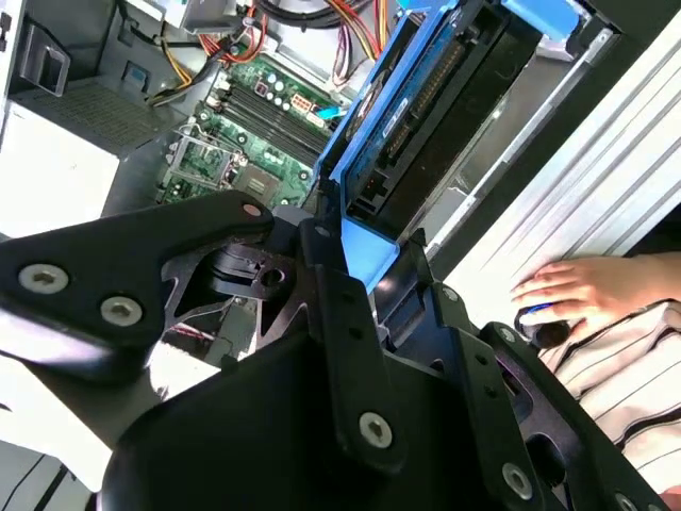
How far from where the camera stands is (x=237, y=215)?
0.338 ft

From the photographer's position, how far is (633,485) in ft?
0.28

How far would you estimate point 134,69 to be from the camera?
420mm

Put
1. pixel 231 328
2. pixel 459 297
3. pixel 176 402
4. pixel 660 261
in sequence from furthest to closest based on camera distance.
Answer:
pixel 660 261
pixel 231 328
pixel 459 297
pixel 176 402

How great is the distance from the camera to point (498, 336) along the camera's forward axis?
0.12 metres

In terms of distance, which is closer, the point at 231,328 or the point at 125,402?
the point at 125,402

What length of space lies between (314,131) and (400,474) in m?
0.40

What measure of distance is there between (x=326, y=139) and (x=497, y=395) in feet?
1.25

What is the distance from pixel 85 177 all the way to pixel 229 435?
0.32 m

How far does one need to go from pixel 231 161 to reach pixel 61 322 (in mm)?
410

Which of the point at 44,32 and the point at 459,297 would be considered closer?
the point at 459,297

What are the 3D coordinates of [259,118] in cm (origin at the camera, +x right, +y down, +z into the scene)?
(-8.1, -13.6, 42.6)

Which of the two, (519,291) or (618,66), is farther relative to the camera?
(519,291)

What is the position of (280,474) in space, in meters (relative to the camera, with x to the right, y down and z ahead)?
(-0.008, 0.031, 0.059)

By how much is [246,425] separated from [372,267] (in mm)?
87

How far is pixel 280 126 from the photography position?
42.8cm

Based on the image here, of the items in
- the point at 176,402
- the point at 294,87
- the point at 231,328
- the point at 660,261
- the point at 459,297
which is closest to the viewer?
the point at 176,402

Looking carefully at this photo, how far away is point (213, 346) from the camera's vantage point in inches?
15.94

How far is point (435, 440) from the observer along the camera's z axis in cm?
7.5

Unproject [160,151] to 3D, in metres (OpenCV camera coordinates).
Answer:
(-0.172, -0.098, 0.405)

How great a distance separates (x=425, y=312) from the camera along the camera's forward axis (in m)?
0.12

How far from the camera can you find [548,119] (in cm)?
27.3

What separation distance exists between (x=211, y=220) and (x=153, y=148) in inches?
12.88
